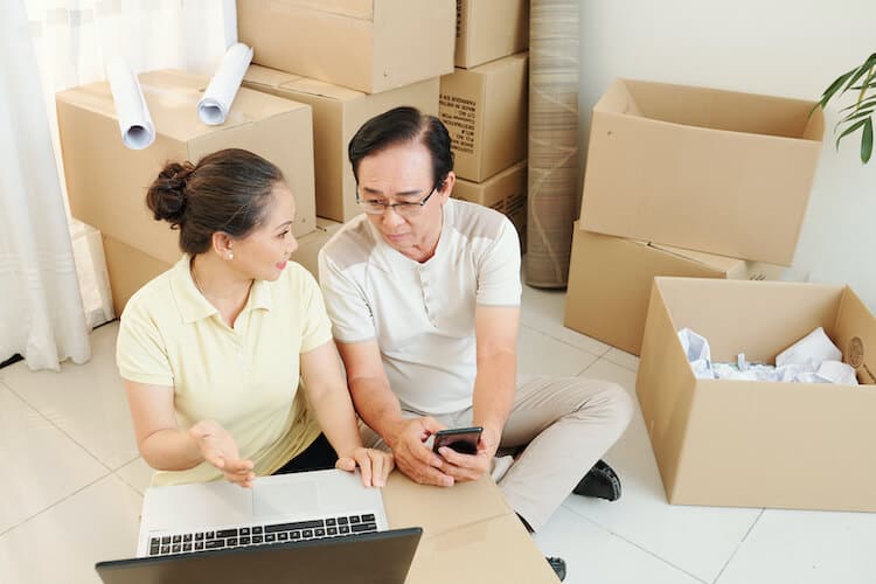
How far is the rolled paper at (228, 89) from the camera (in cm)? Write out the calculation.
Edges: (241, 42), (206, 124)
Physical size ≈ 23.0 cm
Size in the image = sqrt((241 - 206)^2 + (124 - 42)^2) = 89 px
Focal length ≈ 840 px
Distance from the camera = focal length * physical size / size in the image = 840 * 23.0 / 89 = 217.1 cm
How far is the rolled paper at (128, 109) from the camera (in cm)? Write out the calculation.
Edges: (120, 58), (142, 149)
Physical size ≈ 22.9 cm
Size in the image = sqrt((142 - 120)^2 + (149 - 58)^2) = 94 px
Distance from the camera = focal length * physical size / size in the image = 840 * 22.9 / 94 = 204.6 cm
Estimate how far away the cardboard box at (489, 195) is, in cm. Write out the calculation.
Edges: (522, 161), (523, 251)
Physical size ≈ 32.0 cm
Size in the image = sqrt((523 - 522)^2 + (251 - 161)^2) = 90 px
Distance from the camera = focal length * physical size / size in the image = 840 * 32.0 / 90 = 298.7 cm
